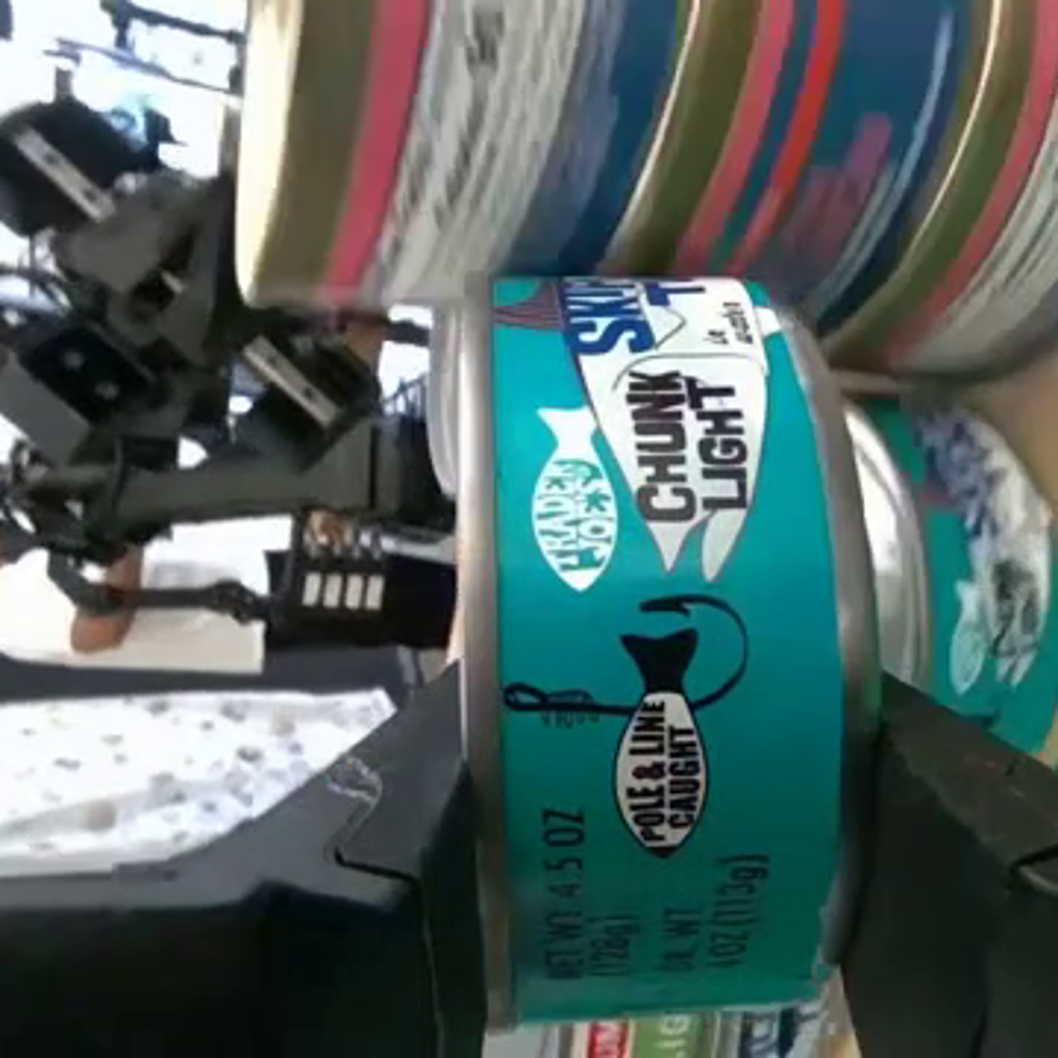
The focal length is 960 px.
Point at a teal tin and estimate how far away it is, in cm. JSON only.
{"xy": [662, 553], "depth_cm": 7.7}
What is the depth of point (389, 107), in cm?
10.2
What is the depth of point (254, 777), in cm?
373.5
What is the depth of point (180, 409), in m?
0.481
